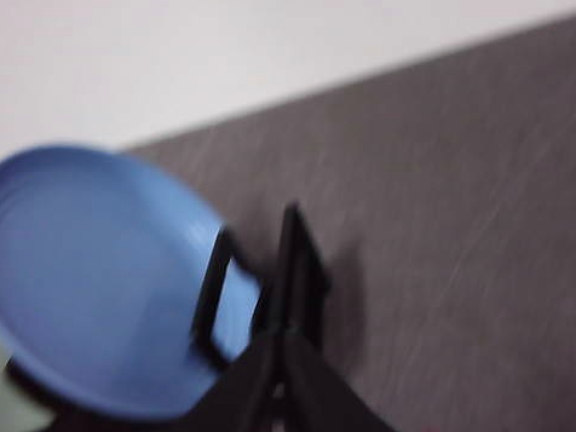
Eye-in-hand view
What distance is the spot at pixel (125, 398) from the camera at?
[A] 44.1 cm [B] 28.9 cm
[B] 28.9 cm
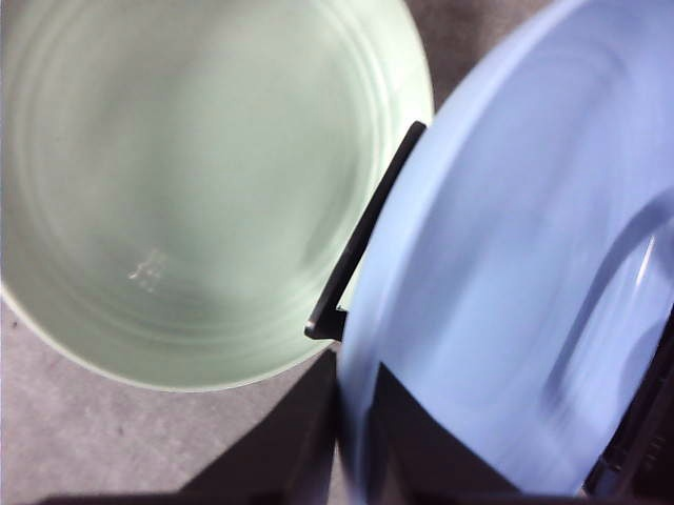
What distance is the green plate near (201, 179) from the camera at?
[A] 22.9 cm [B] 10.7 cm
[A] 22.9 cm
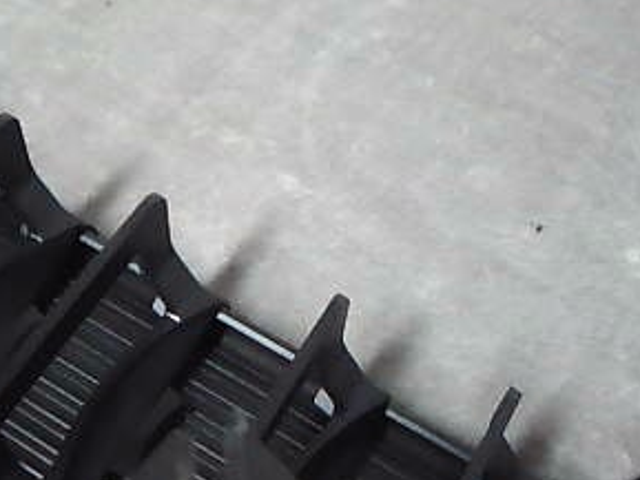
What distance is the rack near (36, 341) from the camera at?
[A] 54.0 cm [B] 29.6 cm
[B] 29.6 cm
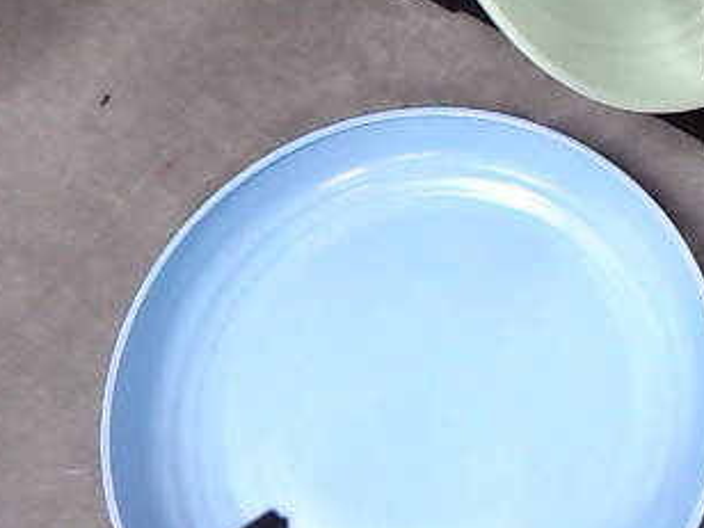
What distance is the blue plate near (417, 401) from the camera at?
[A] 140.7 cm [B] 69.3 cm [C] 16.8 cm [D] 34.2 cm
[D] 34.2 cm
